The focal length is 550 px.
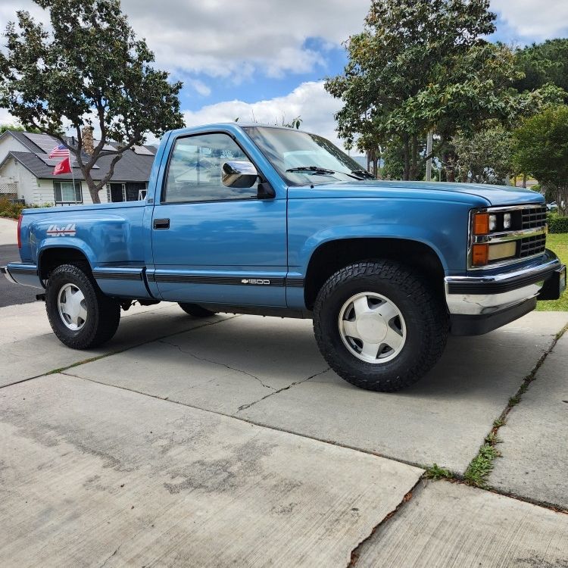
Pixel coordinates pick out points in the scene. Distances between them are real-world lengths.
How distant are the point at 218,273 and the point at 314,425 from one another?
1549 millimetres

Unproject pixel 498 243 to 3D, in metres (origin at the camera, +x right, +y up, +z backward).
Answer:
(1.36, 0.26, -3.52)

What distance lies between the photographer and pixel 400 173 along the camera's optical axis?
48.9 metres

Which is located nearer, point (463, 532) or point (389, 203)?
point (463, 532)

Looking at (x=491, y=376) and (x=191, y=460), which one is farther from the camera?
(x=491, y=376)

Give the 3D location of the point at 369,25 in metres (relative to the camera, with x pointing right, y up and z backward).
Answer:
(2.54, 7.72, -16.55)

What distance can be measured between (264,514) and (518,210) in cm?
257

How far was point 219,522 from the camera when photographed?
238 centimetres

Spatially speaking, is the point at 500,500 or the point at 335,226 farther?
the point at 335,226

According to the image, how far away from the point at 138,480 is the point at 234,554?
802 millimetres

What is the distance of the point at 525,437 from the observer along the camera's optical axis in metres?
3.07

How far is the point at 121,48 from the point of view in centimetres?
2216

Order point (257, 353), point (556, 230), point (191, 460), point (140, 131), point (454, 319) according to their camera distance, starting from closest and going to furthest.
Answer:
point (191, 460), point (454, 319), point (257, 353), point (556, 230), point (140, 131)

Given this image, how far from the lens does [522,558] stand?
6.84ft

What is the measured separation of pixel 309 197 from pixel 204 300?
1.31 m

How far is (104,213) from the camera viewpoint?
500cm

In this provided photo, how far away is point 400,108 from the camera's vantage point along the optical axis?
15320mm

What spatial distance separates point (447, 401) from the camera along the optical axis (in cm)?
365

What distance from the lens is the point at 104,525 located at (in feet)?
7.86

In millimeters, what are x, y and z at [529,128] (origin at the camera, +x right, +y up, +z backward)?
(9218, 5837, -20781)

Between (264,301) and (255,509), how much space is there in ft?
6.50

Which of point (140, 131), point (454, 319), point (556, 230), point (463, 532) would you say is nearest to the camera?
point (463, 532)

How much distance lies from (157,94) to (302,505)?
23.1 metres
